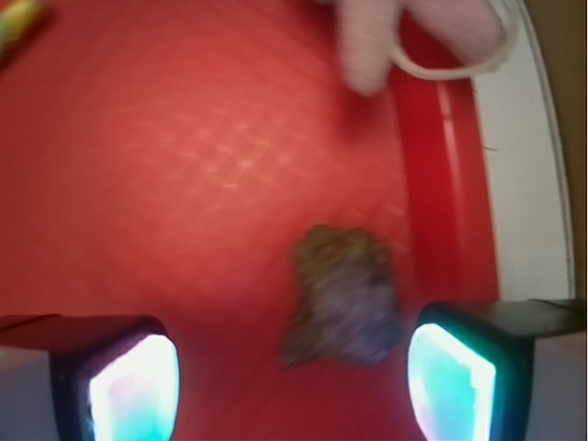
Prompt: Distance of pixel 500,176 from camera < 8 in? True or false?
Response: true

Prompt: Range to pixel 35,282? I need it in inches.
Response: Depth: 3.8 in.

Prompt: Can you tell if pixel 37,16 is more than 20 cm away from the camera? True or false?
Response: false

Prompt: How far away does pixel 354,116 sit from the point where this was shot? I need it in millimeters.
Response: About 99 mm.

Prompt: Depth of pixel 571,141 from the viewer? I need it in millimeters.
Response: Approximately 103 mm.

